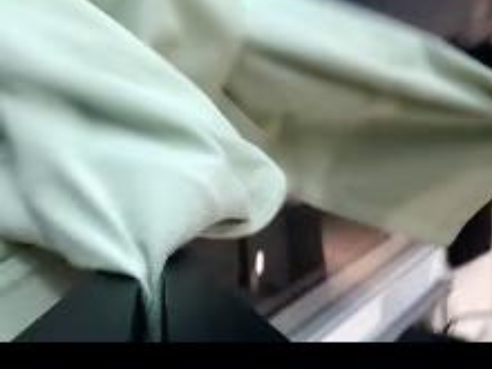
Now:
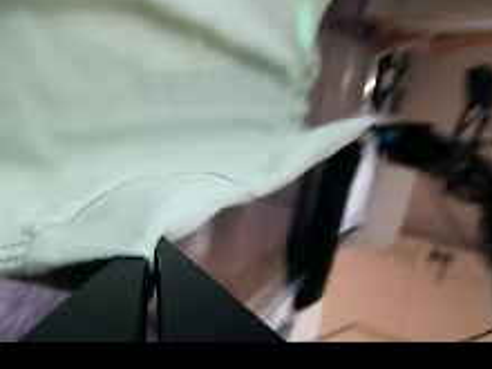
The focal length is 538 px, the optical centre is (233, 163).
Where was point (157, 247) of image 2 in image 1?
on the gripper
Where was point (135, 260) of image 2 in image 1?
on the gripper
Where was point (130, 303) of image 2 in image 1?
on the gripper
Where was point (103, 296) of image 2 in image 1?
on the gripper
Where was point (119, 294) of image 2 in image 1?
on the gripper
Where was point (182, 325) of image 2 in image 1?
on the gripper
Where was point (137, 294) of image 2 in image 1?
on the gripper
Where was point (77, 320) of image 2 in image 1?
on the gripper
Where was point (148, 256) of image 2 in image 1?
on the gripper
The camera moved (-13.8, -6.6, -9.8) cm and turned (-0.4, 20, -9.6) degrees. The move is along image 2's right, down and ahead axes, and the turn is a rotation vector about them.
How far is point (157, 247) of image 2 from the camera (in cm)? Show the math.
Same point in image 1: it moves with the camera, so can't triangulate
Depth by eye ≈ 15.1 cm
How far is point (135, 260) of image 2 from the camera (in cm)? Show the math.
Same point in image 1: it moves with the camera, so can't triangulate
Depth by eye ≈ 13.9 cm
